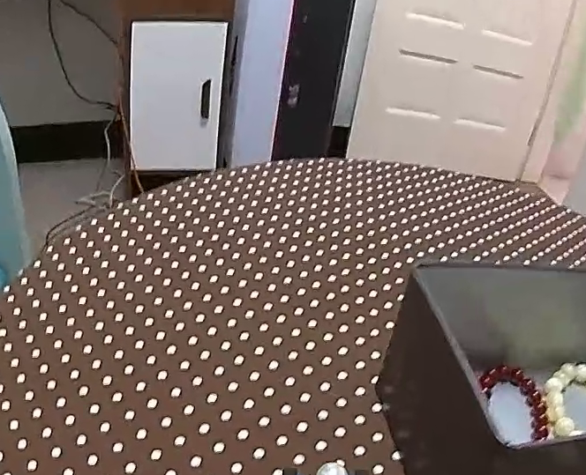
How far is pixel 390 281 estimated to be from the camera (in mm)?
318

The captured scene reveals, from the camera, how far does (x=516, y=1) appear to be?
193.1 cm

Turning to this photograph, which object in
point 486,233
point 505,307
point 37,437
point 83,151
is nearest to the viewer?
point 37,437

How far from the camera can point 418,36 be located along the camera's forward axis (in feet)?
6.565

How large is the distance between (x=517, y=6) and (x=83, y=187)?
1.814 m

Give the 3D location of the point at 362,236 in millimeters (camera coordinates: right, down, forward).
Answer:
(45, -1, 355)

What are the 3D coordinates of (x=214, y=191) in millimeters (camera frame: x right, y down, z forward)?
(-56, -34, 390)

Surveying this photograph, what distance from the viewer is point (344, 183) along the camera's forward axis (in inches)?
16.75

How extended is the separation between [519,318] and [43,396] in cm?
22.1

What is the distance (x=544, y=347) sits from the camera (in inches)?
9.99

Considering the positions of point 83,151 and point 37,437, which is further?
point 83,151

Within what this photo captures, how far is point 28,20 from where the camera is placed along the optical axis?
1820 mm

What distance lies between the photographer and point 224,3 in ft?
4.516

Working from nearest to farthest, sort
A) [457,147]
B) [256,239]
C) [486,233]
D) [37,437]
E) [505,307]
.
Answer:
[37,437] → [505,307] → [256,239] → [486,233] → [457,147]

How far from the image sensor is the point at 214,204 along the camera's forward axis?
372mm

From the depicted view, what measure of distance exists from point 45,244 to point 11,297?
1.417 m

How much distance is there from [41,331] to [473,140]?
2.260 metres

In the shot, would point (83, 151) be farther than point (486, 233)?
Yes

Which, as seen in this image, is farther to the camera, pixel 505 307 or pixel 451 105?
pixel 451 105

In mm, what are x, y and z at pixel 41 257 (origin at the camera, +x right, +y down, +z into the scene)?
(-150, 6, 300)

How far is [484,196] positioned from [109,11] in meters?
1.867

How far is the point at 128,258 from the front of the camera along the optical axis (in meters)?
0.308

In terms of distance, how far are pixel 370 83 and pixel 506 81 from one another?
1.939 feet
